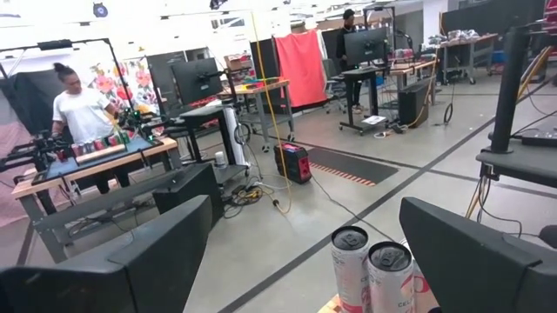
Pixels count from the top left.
left/right distance from the fingertips to the white can located at (389,256)
(1) 130mm right
(2) 130mm left

(1)

Along the approach direction, how far is the white can located at (389,256) past the fingertips?
(1) 100mm
(2) 203mm

(2)

Would the jaws have to travel up or down in the wrist-cam image to be aimed directly at the white can located at (389,256)?
(1) down
(2) up

(1)

